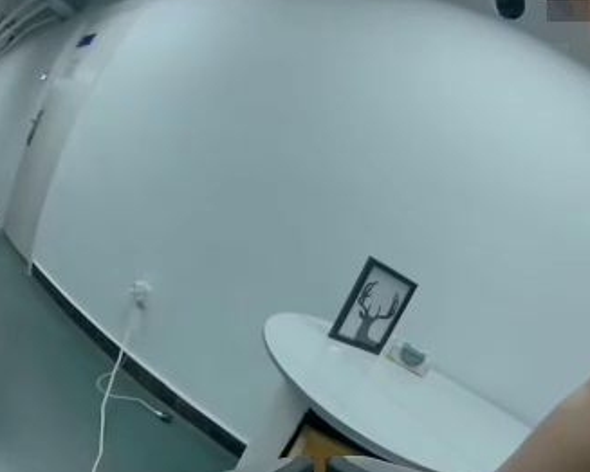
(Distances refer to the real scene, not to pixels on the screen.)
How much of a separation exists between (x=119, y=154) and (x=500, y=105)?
1.721m

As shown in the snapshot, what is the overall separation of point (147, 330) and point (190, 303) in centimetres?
29.8

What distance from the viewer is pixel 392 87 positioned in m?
0.994

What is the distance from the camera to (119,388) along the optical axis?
1000 millimetres

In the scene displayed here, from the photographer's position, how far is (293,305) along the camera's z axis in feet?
3.065

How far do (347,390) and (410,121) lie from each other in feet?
3.069

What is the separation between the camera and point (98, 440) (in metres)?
0.677

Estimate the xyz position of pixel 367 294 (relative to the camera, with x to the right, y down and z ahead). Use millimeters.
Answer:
(160, 125, 582)

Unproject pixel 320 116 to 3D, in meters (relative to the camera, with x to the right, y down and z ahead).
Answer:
(0.089, -0.457, 1.053)

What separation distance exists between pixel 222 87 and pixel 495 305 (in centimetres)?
139.8

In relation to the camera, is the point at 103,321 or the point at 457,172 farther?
the point at 103,321

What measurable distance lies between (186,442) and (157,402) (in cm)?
25.8

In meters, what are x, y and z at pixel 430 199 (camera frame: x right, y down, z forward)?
(0.438, -0.139, 0.868)

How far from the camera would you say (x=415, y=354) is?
601 mm

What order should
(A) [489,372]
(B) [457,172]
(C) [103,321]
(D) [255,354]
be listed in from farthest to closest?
(C) [103,321] > (D) [255,354] > (B) [457,172] > (A) [489,372]

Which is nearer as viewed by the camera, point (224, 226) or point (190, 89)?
point (224, 226)

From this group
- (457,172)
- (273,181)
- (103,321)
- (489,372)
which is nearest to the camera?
(489,372)

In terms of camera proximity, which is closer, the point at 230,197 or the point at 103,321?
the point at 230,197

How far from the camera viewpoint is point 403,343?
62.0 cm

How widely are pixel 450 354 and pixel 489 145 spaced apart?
2.404ft

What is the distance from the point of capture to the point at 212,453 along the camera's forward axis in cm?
84.7

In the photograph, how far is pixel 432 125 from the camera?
0.918 m

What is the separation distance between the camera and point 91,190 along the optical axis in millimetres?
1434
